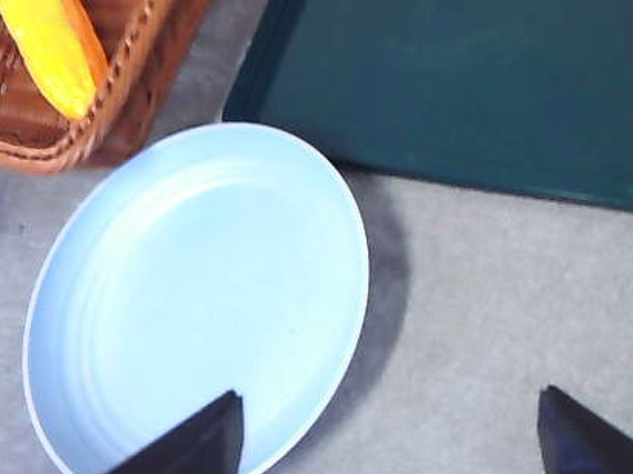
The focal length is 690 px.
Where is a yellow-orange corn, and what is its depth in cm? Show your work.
Pixel: (40, 6)
Endpoints: (20, 53), (89, 19)
Size in pixels = √((89 - 20)² + (53 - 19)²) = 77 px
True size ≈ 4.6 cm
Distance from the camera = focal length × true size / size in pixels = 690 × 4.6 / 77 = 41.2 cm
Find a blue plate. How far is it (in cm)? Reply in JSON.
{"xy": [208, 273], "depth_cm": 37.9}
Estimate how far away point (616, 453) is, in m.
0.10
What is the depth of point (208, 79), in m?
0.43
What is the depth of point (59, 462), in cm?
33.6
